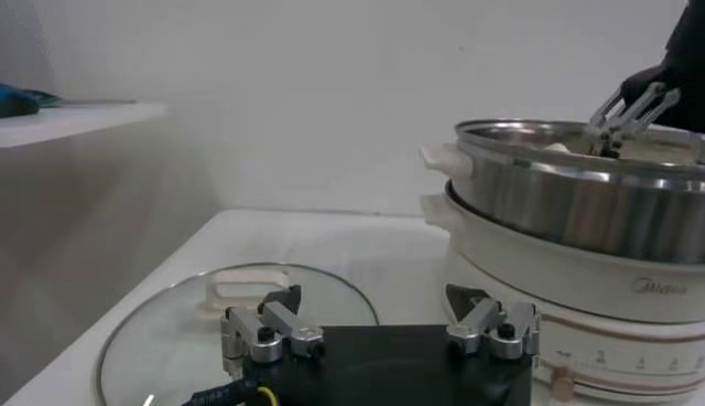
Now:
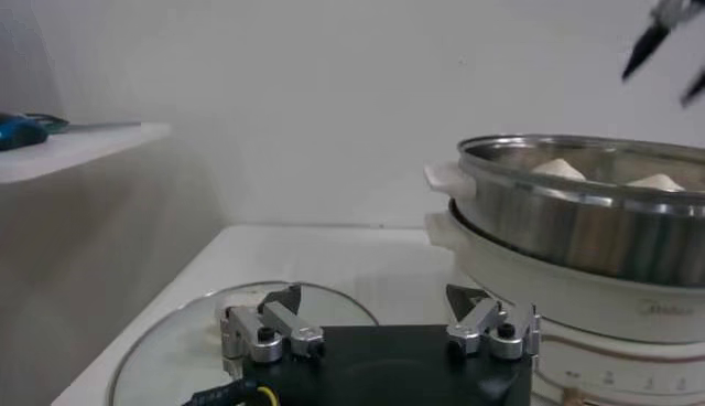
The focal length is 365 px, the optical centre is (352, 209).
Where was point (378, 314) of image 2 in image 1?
[374, 301]
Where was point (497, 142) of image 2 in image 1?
[495, 127]
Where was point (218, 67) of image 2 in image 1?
[216, 47]
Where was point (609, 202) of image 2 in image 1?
[607, 177]
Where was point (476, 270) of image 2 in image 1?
[471, 250]
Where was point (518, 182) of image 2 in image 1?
[515, 159]
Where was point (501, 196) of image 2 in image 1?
[498, 174]
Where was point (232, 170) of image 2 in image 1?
[228, 153]
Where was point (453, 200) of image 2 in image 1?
[449, 182]
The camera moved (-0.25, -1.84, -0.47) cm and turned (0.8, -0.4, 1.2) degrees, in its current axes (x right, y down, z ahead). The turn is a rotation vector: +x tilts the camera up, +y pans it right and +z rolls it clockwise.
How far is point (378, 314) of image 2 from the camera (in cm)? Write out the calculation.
Same point in image 1: (374, 301)
Lens distortion: small
With the camera's turn undone = (374, 301) rotated by (-0.8, 0.4, -1.2) degrees = (379, 306)
Disparity in y = 306 - 314 = -8 px, too small to triangulate
Depth by eye ≈ 48.4 cm
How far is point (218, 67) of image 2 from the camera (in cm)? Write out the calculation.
Same point in image 1: (216, 47)
Lens distortion: small
With the camera's turn undone = (216, 47) rotated by (-0.8, 0.4, -1.2) degrees = (216, 56)
Disparity in y = 56 - 67 = -11 px
Pixels from centre = 56 - 209 = -153 px
Depth = (focal length × move down - pixels from centre × move ahead) / disparity = (365 × (-1.84) - (-153) × (-0.47)) / (-11) = (-671.6 - 71.91) / (-11) = -743.51 / (-11) = 67.6 cm
